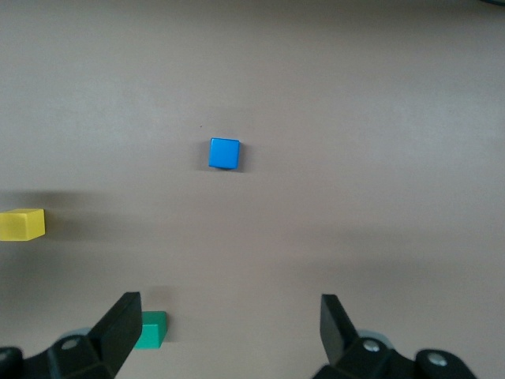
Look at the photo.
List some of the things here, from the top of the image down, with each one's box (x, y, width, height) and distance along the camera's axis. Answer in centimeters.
1. blue cube: [208, 137, 32, 32], 52.7 cm
2. yellow cube: [0, 208, 45, 33], 51.5 cm
3. teal cube: [134, 311, 33, 38], 56.4 cm

